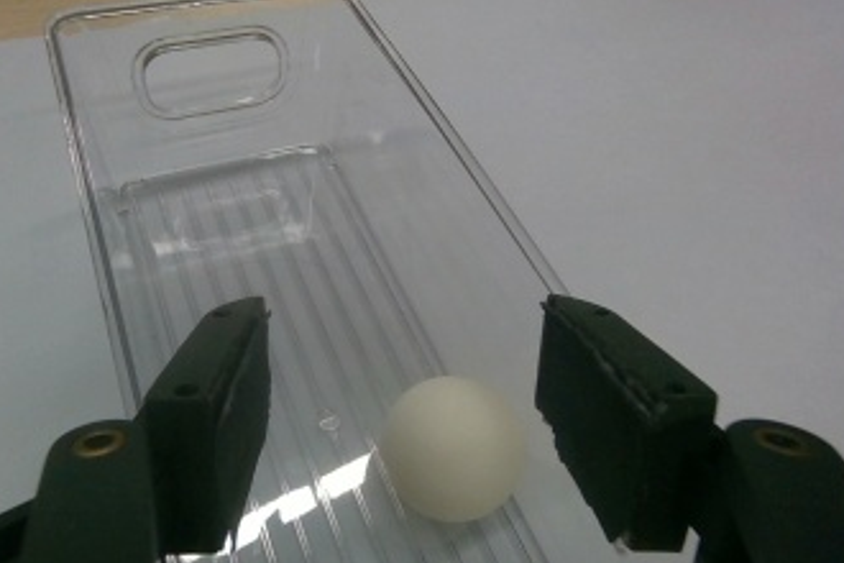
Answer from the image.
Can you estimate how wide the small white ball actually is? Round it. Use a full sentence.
The real-world width of the small white ball is close to 0.04 m.

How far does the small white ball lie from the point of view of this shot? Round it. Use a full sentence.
The small white ball sits 0.14 m from the camera.

